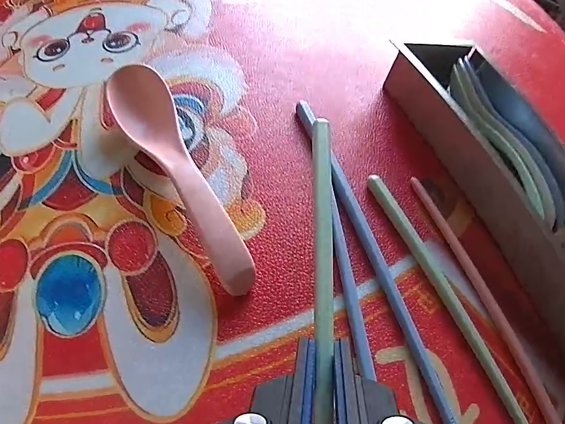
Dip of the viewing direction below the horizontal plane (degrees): 55
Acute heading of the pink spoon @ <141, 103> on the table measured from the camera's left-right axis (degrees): 54
